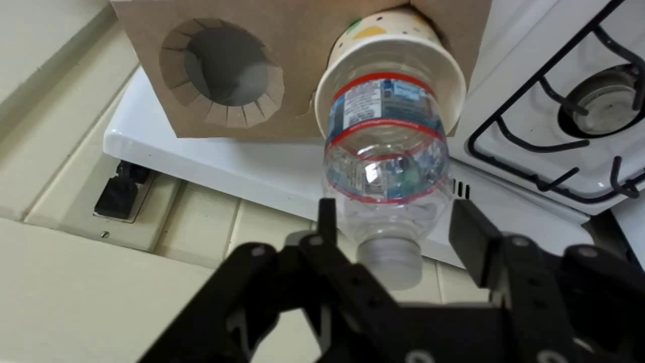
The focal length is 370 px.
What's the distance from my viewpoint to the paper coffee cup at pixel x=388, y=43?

191 mm

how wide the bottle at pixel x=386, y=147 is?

59 mm

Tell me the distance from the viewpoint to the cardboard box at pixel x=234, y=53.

247 mm

